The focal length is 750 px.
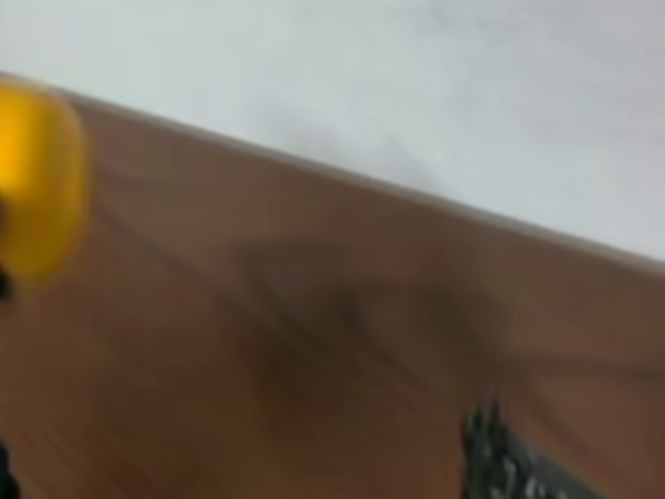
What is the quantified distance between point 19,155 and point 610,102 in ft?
0.986

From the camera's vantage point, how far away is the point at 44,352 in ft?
1.639

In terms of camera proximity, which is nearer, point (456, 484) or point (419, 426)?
point (456, 484)

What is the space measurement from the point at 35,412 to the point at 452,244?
0.291 metres

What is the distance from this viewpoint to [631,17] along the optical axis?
0.358 meters

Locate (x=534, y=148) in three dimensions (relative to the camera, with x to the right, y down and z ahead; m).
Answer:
(0.112, -0.058, 0.446)

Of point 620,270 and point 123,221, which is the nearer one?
point 620,270

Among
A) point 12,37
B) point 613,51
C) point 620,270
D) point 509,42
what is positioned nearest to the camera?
point 613,51

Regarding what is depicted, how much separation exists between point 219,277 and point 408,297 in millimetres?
133

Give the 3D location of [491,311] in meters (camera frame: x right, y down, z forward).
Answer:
(0.090, 0.036, 0.456)

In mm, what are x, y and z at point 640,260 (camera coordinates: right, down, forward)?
(174, 6, 459)

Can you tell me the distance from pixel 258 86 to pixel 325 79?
0.070 meters

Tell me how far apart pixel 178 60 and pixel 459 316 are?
0.307 meters

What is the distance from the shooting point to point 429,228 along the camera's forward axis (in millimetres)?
512

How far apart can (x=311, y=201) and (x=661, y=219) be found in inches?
8.96

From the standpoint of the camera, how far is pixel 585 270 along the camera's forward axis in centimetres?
46.2

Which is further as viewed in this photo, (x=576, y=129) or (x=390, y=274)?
(x=390, y=274)

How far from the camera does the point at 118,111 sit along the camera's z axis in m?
0.704

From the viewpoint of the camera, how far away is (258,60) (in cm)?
53.3

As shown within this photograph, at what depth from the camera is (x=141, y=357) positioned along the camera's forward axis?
1.581 ft

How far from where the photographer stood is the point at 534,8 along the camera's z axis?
1.253ft

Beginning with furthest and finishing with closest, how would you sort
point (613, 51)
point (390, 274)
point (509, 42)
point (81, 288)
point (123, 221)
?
point (123, 221) > point (81, 288) > point (390, 274) > point (509, 42) > point (613, 51)

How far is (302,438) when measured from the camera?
0.418 m
